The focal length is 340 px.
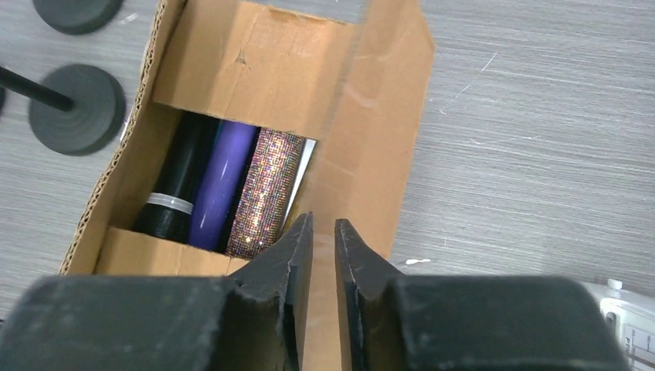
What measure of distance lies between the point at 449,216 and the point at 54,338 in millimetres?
364

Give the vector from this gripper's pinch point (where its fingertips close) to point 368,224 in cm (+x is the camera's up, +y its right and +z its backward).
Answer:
(-0.8, 2.8, -6.5)

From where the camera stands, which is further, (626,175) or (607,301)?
(626,175)

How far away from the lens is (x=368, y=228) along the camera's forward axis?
21.4 centimetres

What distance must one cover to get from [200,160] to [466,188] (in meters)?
0.273

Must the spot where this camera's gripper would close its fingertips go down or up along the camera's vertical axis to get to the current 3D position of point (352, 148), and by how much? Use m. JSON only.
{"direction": "up", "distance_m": 0.038}

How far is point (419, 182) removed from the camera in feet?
1.196

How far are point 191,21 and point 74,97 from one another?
0.715ft

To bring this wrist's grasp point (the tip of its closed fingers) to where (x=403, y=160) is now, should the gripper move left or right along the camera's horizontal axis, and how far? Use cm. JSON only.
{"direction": "right", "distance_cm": 5.6}

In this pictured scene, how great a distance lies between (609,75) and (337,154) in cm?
37.3

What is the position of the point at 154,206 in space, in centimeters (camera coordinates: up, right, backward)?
(-1.6, -14.3, -27.0)

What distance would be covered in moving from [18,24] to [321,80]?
0.431 metres

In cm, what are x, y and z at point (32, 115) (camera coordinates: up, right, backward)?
(8.1, -34.0, -37.9)

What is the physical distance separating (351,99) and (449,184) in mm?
217

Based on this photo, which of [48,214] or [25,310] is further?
[48,214]

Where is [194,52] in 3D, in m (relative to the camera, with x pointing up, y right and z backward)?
(0.104, -0.105, -0.257)

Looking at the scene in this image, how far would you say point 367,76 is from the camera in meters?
0.194

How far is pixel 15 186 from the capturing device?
0.387 metres

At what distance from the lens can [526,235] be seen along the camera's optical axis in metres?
0.353

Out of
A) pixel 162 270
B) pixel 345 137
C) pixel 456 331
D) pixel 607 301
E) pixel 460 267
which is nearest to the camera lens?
pixel 456 331

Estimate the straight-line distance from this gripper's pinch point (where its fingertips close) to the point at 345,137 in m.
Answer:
0.059

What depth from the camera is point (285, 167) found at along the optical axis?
11.59 inches

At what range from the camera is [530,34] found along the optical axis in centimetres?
37.7

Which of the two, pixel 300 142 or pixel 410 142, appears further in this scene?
pixel 300 142

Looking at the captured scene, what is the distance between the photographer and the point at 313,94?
24.3 centimetres

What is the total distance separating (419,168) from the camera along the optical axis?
366 millimetres

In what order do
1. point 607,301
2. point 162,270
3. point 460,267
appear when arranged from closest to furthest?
point 162,270 → point 607,301 → point 460,267
